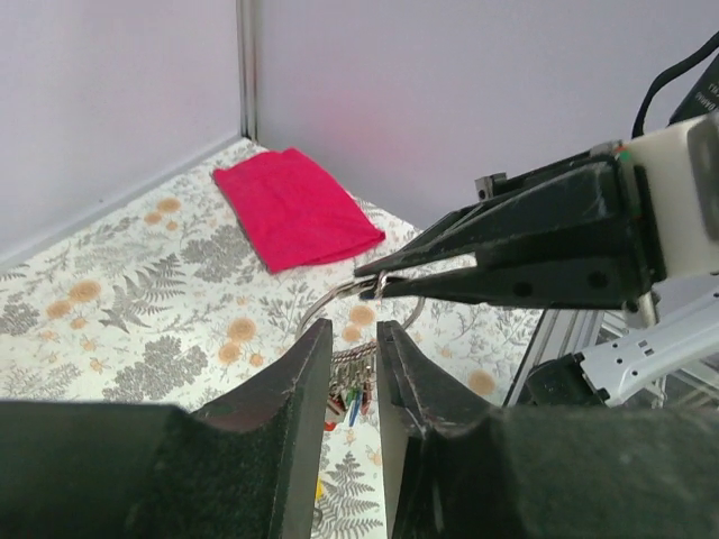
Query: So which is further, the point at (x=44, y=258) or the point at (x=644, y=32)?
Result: The point at (x=44, y=258).
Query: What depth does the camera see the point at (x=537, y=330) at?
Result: About 71.6 centimetres.
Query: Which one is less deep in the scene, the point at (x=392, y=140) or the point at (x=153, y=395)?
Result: The point at (x=153, y=395).
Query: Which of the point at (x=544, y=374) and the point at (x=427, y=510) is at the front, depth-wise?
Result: The point at (x=427, y=510).
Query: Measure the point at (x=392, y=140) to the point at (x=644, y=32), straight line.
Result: About 41.0 centimetres.
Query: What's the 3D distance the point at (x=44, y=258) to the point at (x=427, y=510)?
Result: About 77.8 centimetres.
